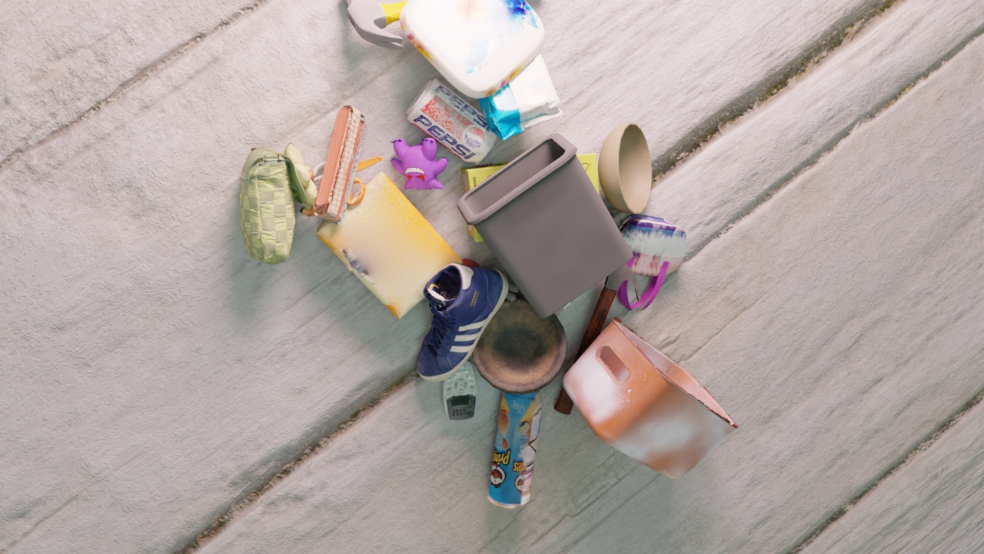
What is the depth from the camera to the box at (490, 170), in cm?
117.6
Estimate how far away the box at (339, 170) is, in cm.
107.8
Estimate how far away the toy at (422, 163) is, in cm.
113.7
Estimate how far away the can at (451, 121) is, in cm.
112.3
